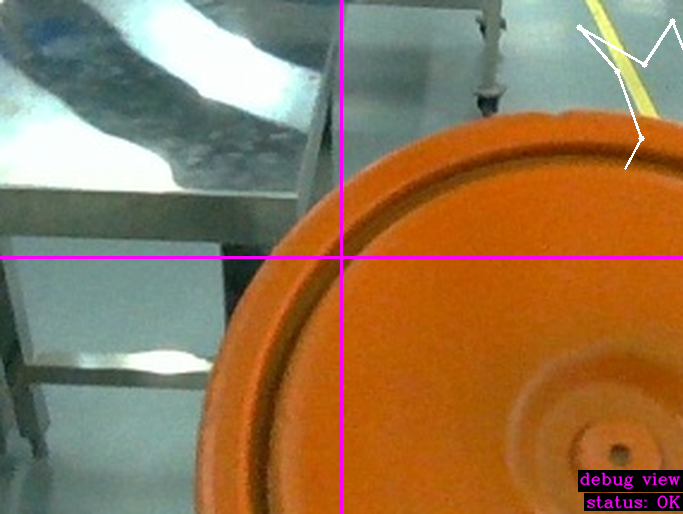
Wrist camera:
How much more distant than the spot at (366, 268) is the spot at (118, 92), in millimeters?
approximately 750 millimetres
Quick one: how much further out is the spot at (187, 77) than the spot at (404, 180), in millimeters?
approximately 781 millimetres
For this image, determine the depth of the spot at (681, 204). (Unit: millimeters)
approximately 65 millimetres
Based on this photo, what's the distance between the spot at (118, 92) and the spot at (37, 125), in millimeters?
approximately 88 millimetres
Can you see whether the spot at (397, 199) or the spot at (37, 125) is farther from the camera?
the spot at (37, 125)
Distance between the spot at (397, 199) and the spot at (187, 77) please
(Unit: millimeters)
approximately 807 millimetres
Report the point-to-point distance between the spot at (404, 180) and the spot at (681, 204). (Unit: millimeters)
approximately 19 millimetres
